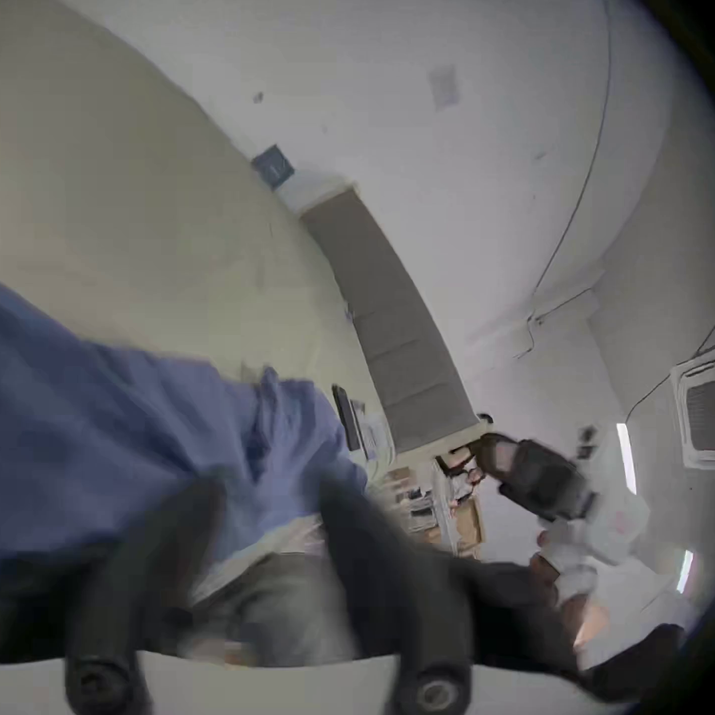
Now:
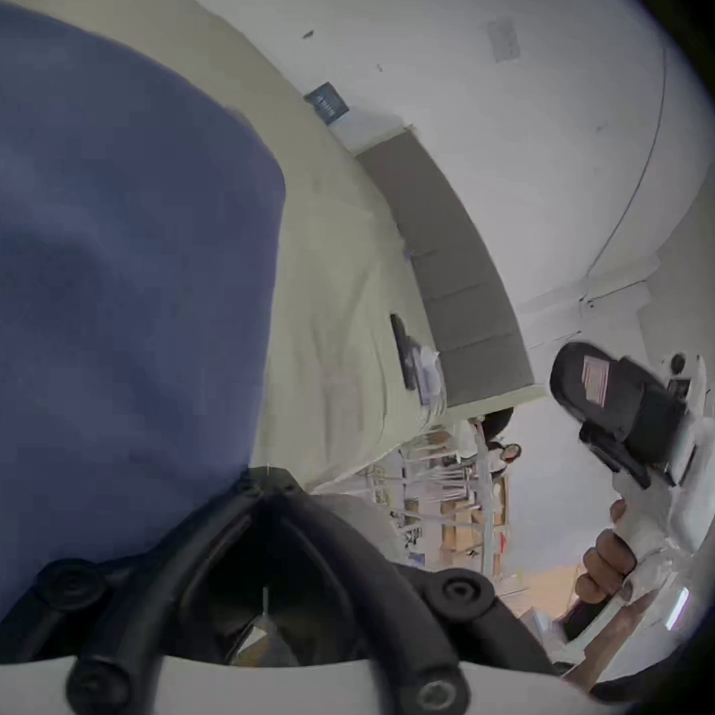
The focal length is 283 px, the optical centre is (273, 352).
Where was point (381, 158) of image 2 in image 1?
[324, 219]
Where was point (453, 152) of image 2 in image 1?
[393, 204]
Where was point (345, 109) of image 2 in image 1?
[290, 171]
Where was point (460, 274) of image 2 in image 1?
[400, 330]
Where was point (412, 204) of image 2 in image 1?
[353, 265]
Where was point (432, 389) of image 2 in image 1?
[378, 442]
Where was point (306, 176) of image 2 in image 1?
[249, 279]
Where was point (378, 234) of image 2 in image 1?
[319, 307]
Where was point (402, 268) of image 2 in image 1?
[343, 333]
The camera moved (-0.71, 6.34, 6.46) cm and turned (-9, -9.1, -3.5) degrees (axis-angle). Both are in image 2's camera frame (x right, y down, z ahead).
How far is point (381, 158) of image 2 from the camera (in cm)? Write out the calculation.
Match in image 1: (324, 219)
Lens distortion: too large to triangulate
Depth by eye: about 95.8 cm
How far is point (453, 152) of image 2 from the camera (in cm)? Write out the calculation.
Match in image 1: (393, 204)
Lens distortion: too large to triangulate
Depth by eye: about 103.7 cm
